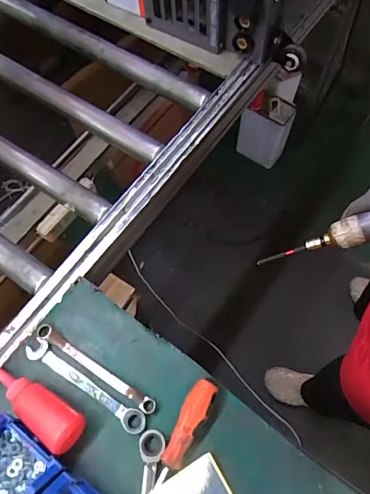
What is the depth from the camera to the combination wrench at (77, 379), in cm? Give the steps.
Edge pixels: (27, 344), (143, 431)
Real size parallel to the image plane ~ 18.8 cm
Size in the image = sqrt((143 - 27)**2 + (431 - 344)**2) = 145 px
Focal length ~ 390 px
Distance = focal length * real size / size in the image = 390 * 18.8 / 145 = 50.6 cm
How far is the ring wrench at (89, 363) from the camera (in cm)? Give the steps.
Edge pixels: (39, 327), (154, 411)
Real size parallel to the image plane ~ 18.8 cm
Size in the image = sqrt((154 - 39)**2 + (411 - 327)**2) = 142 px
Distance = focal length * real size / size in the image = 390 * 18.8 / 142 = 51.6 cm
